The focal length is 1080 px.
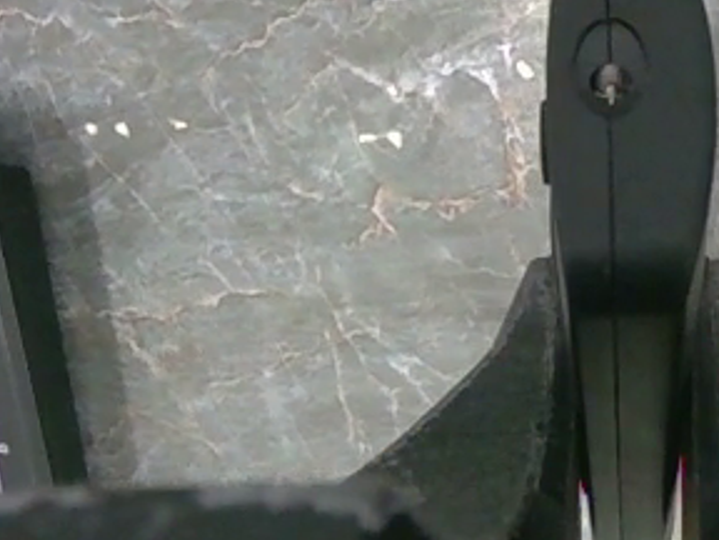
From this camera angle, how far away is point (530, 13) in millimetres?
191

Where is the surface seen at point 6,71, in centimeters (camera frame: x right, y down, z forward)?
(-7.1, -4.2, 24.7)

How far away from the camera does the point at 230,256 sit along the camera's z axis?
0.246 m

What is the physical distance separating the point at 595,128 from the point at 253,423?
0.182m

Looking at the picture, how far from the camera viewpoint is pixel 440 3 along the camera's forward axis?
0.647 feet

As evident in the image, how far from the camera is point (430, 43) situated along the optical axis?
0.663ft

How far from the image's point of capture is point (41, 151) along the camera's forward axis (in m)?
0.254

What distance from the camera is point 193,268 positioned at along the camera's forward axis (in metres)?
0.252

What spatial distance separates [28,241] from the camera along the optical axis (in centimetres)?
25.6

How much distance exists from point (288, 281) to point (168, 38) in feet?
0.183

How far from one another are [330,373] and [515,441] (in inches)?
6.45

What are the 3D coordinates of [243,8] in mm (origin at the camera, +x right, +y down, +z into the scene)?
(-21, -50, 216)

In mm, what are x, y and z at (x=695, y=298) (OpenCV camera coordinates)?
(36, 3, 113)

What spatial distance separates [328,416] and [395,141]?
7.2cm

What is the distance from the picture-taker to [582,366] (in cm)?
10.5

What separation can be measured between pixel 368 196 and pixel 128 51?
0.056 meters

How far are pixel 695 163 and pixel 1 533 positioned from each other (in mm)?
73

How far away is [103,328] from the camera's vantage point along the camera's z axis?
272 mm
